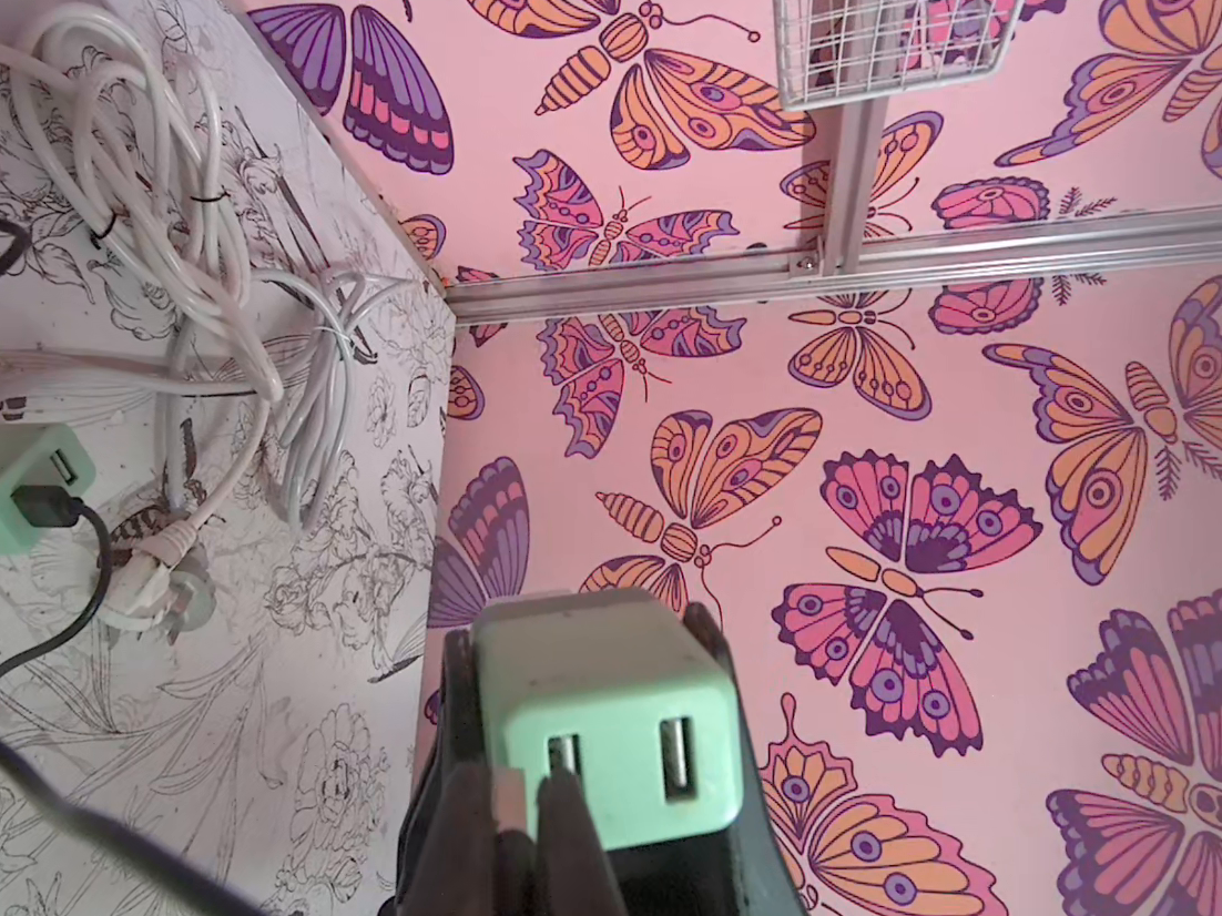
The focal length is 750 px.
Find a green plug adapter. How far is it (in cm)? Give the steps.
Location: (607, 695)
Edge pixels: (486, 735), (738, 702)
Size in the image = sqrt((738 - 486)**2 + (735 - 702)**2) = 254 px
Actual size ~ 4.1 cm
Distance from the camera = focal length * actual size / size in the image = 750 * 4.1 / 254 = 12.1 cm
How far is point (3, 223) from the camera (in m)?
0.32
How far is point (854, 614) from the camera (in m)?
0.65
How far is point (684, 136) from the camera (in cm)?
62.4
